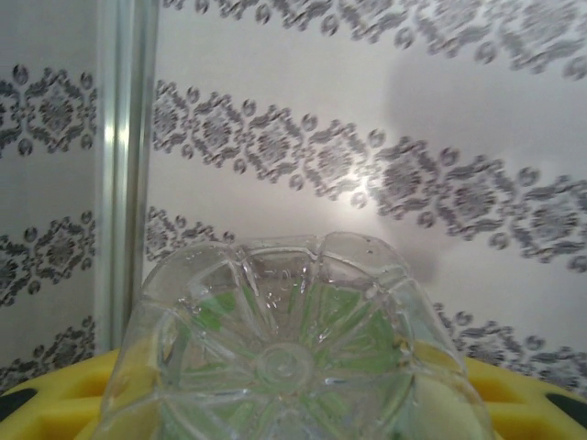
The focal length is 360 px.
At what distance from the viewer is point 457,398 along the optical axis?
0.066 meters

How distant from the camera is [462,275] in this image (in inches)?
12.36

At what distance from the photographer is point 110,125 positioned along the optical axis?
34.9cm

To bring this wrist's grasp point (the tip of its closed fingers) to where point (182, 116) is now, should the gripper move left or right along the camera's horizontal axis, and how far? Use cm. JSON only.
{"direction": "left", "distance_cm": 10.5}

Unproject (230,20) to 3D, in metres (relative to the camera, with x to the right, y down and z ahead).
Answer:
(-0.050, -0.179, 0.317)

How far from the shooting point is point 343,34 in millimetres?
292

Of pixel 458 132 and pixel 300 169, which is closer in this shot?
pixel 458 132

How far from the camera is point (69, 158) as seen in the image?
332 millimetres

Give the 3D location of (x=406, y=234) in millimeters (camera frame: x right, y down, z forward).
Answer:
(106, 10, 320)

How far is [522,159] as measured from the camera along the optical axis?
0.274 meters

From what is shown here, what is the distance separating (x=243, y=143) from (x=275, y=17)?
0.111 meters

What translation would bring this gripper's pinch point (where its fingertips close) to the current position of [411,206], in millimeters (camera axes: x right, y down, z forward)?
(106, -48, 218)

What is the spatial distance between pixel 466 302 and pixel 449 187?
105mm

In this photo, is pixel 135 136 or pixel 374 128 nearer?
pixel 374 128

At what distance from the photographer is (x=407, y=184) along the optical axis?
12.12 inches

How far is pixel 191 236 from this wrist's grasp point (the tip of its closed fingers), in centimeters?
32.4

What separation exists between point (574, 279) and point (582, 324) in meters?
0.040

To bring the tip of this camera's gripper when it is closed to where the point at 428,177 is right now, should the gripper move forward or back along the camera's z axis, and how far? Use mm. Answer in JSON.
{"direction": "forward", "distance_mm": 207}

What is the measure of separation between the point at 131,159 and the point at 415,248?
11.56 inches

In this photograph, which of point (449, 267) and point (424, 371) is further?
point (449, 267)

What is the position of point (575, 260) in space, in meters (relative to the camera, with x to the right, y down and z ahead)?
(0.228, 0.030, 0.282)

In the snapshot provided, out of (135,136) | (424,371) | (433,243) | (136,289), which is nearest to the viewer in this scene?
(424,371)

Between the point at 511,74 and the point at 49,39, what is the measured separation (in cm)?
35.4

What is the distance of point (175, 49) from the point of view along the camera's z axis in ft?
1.118

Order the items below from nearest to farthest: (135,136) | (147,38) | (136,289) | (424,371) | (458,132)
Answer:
(424,371), (458,132), (147,38), (135,136), (136,289)

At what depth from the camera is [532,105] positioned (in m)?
0.263

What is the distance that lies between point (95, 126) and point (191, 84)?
10.1 centimetres
